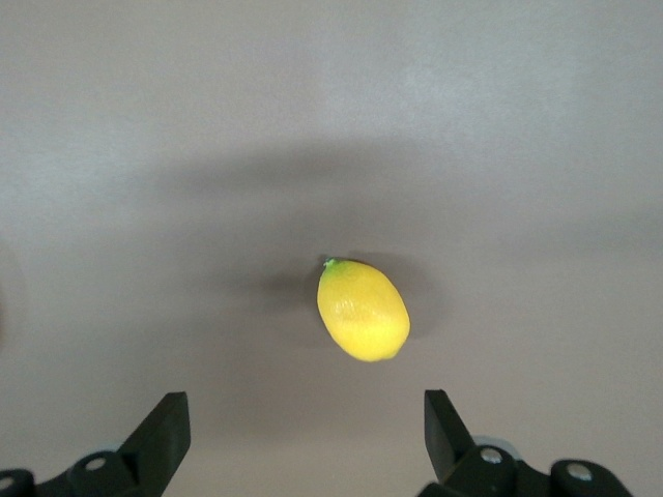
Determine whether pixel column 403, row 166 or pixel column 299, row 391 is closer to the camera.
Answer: pixel column 403, row 166
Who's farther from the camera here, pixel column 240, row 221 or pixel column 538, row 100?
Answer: pixel column 240, row 221
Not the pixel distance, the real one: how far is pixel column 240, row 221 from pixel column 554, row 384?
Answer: 12.0 in
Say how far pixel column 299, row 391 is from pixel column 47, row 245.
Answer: 10.4 in
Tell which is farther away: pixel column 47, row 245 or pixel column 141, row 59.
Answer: pixel column 47, row 245
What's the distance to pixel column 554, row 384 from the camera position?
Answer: 13.6 in
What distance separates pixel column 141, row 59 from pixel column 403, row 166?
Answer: 8.5 in
